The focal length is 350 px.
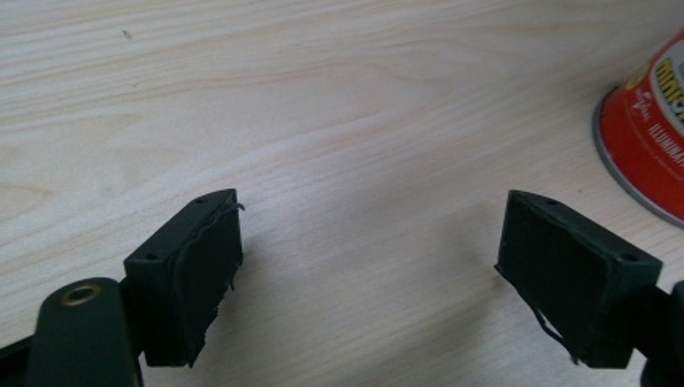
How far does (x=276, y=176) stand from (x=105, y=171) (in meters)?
0.058

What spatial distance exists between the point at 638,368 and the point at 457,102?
0.099 meters

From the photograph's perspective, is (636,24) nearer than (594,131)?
No

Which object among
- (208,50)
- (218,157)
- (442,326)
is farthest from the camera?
(208,50)

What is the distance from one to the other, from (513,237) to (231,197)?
7.0 cm

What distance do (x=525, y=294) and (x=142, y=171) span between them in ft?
0.396

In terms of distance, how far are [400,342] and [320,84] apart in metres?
0.098

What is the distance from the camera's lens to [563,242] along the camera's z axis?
7.1 cm

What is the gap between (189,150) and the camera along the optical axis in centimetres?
12.3

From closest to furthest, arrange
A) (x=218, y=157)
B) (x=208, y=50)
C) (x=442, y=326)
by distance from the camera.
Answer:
(x=442, y=326)
(x=218, y=157)
(x=208, y=50)

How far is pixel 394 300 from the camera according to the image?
102 millimetres

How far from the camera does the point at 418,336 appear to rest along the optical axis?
0.321 ft

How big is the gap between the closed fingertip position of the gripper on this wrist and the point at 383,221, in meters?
0.004

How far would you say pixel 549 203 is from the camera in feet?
0.266

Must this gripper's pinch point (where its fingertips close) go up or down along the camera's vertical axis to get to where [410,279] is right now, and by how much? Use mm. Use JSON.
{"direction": "down", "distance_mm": 18}

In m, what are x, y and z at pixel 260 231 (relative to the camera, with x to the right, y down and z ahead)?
(-0.026, 0.012, 0.110)

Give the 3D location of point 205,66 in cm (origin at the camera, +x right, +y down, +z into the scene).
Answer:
(-5.5, -5.1, 14.1)

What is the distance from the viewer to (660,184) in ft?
0.364

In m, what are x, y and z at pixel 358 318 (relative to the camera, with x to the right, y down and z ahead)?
(0.005, 0.035, 0.100)

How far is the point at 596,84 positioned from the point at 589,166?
0.044 metres

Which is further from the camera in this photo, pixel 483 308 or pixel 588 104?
pixel 588 104

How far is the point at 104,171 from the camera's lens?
0.118 m

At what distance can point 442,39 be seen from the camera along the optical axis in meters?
0.155

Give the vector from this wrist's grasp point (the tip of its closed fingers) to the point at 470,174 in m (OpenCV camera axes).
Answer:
(0.035, -0.014, 0.009)

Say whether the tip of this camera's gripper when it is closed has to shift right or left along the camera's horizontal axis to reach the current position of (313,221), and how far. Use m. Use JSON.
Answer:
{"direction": "left", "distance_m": 0.019}

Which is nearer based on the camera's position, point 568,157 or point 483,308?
point 483,308

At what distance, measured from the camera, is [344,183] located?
0.119 metres
